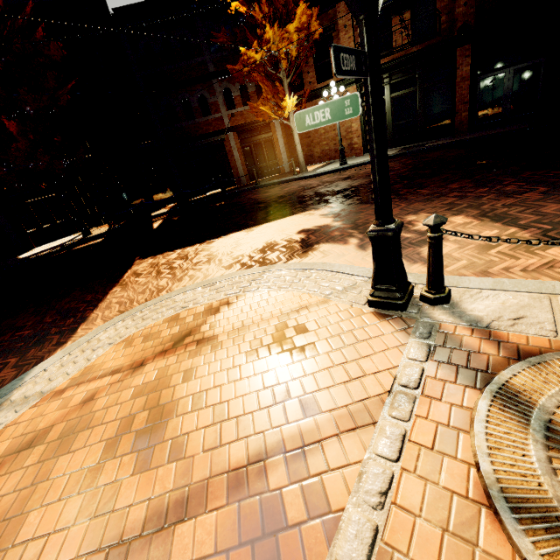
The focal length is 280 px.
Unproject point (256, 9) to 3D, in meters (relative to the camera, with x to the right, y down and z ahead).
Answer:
(-0.95, -11.15, 11.53)

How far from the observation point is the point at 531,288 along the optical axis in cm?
264

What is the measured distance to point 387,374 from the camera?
2.21 metres

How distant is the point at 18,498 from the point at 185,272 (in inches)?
172

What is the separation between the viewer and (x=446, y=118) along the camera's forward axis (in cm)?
1361

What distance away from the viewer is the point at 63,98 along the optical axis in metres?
13.4

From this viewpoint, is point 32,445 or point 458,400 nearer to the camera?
point 458,400

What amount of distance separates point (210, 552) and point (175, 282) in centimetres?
475

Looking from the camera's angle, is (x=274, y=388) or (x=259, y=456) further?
(x=274, y=388)

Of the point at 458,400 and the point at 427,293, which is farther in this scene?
the point at 427,293

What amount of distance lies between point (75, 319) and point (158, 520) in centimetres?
464

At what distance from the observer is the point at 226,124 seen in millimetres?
17109

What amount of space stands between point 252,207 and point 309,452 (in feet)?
33.0

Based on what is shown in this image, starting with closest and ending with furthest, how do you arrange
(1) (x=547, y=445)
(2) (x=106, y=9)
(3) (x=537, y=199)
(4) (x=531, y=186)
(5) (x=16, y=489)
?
(1) (x=547, y=445) < (5) (x=16, y=489) < (3) (x=537, y=199) < (4) (x=531, y=186) < (2) (x=106, y=9)

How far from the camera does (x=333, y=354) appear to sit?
2.53 metres

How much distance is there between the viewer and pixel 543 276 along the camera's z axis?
2975 mm

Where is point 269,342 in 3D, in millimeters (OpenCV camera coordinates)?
(-115, 656, 2936)

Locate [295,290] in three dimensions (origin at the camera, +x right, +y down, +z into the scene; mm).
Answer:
(217, 155, 3961)

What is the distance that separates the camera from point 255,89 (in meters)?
17.0

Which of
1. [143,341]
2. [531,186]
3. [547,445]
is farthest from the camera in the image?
[531,186]

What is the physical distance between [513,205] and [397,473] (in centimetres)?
528

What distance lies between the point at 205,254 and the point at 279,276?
3082 mm

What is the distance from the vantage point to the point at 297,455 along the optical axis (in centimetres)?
181
